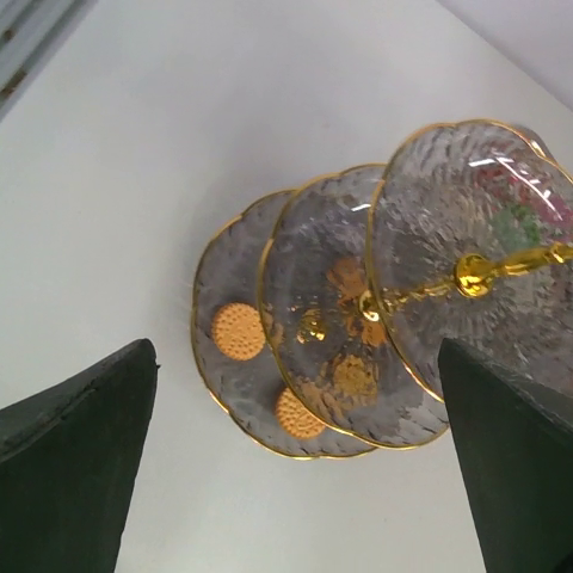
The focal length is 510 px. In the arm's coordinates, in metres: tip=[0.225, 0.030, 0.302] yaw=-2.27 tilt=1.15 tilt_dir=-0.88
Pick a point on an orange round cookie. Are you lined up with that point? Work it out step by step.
Orange round cookie: pixel (239, 339)
Where the gripper would land if lowered straight down: (162, 387)
Gap right in the image ≈ 0.061 m
Gap up in the image ≈ 0.041 m
Image right, in the arm's axes = (cos(yaw), sin(yaw)) = (cos(-2.27), sin(-2.27)) = (-0.644, -0.765)
Image up, in the arm's axes = (-sin(yaw), cos(yaw)) = (0.765, -0.644)
Move = gap right · image right + gap up · image up = 0.061 · (-0.644, -0.765) + 0.041 · (0.765, -0.644) = (-0.008, -0.073) m
Goal = tip + move = (0.225, 0.030) + (-0.008, -0.073) = (0.217, -0.043) m
Length of the move = √((-0.008)² + (-0.073)²) = 0.073 m
Lined up (within 0.02 m)? 0.073 ≥ 0.02, so no
